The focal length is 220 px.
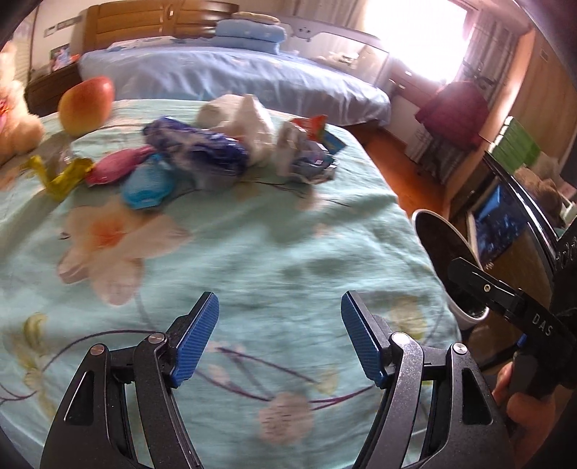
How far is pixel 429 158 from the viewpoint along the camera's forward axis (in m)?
1.815

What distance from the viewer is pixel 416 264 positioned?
0.603 feet

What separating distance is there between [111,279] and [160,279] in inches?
1.37

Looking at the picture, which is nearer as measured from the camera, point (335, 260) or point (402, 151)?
point (335, 260)

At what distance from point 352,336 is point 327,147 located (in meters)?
0.223

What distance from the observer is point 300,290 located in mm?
143

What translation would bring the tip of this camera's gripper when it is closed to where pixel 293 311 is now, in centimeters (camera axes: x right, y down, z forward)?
(1.0, 1.1, 0.2)

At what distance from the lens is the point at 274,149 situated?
0.202 metres

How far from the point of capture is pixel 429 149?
1.768m

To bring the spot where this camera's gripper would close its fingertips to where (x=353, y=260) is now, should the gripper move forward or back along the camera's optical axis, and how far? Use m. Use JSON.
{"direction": "forward", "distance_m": 0.040}

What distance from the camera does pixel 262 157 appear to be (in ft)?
0.673

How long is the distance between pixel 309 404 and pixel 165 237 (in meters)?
0.139

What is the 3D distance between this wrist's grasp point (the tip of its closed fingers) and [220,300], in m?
0.034

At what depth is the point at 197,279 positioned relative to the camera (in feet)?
0.421

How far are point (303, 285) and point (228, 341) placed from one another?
0.201 ft

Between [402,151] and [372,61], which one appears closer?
[372,61]

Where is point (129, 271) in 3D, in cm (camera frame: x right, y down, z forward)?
(-9.4, 2.2, 11.8)

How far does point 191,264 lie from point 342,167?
21.8 centimetres

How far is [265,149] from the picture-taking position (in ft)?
0.655

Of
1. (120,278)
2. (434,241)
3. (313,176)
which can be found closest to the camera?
(120,278)

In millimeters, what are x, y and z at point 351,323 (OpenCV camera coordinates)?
(35, 41, 97)

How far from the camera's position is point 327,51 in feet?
4.832

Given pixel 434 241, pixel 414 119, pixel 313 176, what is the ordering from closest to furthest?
pixel 313 176, pixel 434 241, pixel 414 119

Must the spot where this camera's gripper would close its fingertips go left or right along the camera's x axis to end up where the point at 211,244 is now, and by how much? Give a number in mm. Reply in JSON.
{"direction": "left", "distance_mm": 45}

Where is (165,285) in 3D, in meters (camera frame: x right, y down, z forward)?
(-0.067, 0.029, 0.120)

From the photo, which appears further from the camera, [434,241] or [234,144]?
[434,241]

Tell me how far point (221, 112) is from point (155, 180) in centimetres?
13.4
